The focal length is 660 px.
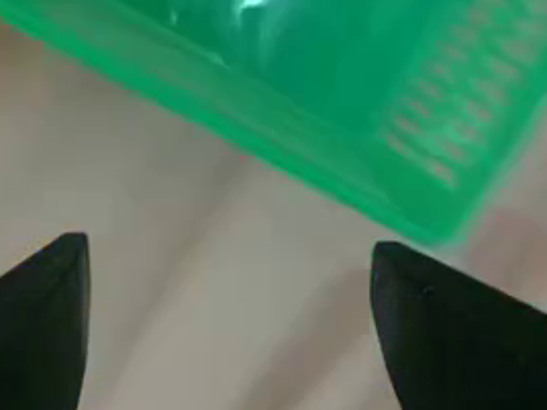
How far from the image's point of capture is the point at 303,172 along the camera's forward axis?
0.190 metres

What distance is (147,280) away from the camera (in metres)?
0.245

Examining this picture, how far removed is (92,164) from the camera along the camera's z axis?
22.6cm

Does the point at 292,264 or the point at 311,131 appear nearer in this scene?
the point at 311,131

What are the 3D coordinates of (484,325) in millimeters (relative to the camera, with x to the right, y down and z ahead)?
(24, 14, 81)

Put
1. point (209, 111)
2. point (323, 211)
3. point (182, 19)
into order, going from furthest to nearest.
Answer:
point (323, 211) > point (182, 19) > point (209, 111)

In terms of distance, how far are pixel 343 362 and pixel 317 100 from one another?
10.8 centimetres

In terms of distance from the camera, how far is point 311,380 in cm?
27.7

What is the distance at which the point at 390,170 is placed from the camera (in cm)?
22.2

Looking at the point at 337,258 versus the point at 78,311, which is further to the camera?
the point at 337,258

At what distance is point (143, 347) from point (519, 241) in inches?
6.08

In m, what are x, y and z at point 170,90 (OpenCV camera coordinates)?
(-0.028, -0.031, 0.174)

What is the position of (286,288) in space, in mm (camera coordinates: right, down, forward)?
(4, 32, 261)

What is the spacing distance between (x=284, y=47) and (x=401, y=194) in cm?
6.4

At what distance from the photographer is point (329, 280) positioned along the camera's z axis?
0.868 ft

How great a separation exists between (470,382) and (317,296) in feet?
0.599

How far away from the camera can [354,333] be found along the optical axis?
0.275 metres

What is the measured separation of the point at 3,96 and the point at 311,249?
12.6 centimetres

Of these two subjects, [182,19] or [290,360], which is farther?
[290,360]

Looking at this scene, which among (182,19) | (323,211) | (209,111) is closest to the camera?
(209,111)

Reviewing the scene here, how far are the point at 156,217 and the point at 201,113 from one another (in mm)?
72

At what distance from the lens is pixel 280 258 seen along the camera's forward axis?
0.256 meters

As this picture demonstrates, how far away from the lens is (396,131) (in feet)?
0.768
